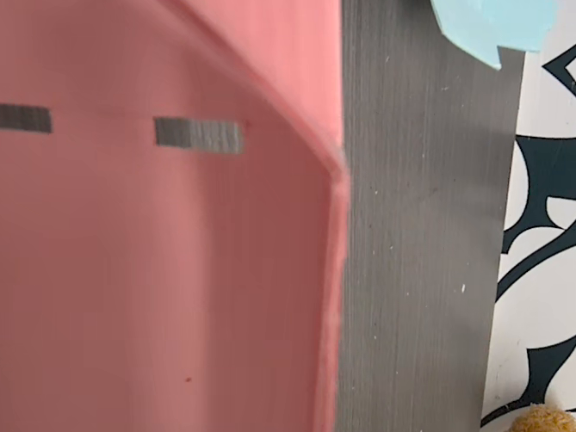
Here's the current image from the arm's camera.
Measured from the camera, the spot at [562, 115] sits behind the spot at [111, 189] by forty-five centimetres.
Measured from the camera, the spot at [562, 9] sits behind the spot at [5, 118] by forty-two centimetres.
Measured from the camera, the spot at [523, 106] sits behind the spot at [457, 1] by twenty-six centimetres.
